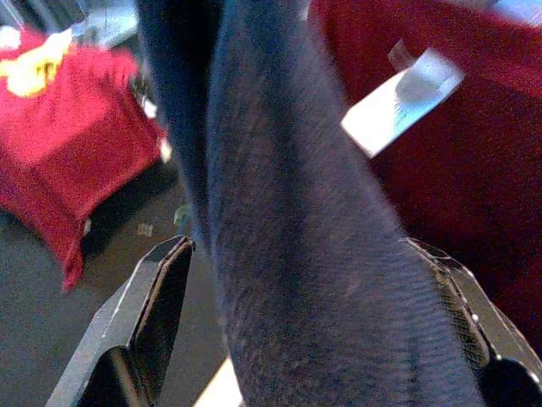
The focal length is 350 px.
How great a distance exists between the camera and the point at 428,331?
63 mm

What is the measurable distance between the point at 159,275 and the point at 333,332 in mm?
43

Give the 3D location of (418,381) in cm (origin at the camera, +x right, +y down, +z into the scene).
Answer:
(2.7, 3.3, 6.3)

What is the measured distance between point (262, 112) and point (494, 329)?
6.4 centimetres

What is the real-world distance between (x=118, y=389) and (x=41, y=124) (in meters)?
0.97

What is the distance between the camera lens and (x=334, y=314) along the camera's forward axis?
65 mm

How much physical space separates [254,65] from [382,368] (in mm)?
63

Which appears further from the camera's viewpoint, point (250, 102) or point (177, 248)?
point (177, 248)

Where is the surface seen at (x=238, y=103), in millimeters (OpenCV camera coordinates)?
(-7, -20, 69)

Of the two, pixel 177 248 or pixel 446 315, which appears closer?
pixel 446 315

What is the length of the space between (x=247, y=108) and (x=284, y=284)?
0.118ft

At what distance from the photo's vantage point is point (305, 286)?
2.67 inches

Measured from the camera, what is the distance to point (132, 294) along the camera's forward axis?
0.254ft

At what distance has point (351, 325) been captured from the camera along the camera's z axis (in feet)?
0.21

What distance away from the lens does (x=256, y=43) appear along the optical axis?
0.235ft

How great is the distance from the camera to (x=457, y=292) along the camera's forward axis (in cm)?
7.8

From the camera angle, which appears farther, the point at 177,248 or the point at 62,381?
the point at 177,248

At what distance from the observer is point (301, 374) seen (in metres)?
0.07

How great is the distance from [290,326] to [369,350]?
16 mm

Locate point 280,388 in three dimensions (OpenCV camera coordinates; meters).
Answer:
(0.002, 0.037, 0.069)

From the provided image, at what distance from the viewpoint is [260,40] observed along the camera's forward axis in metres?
0.07
